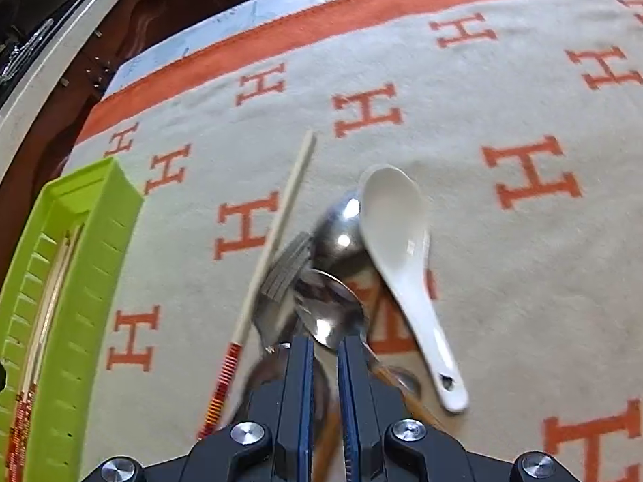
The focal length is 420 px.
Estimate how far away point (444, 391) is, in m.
0.17
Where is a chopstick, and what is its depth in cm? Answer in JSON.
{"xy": [290, 191], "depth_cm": 25.9}
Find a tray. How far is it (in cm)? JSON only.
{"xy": [51, 437], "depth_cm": 20.8}
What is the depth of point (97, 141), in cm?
42.5
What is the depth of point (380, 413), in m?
0.09
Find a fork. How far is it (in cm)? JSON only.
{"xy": [294, 255], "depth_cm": 22.3}
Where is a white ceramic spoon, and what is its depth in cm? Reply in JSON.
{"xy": [392, 203], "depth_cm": 20.7}
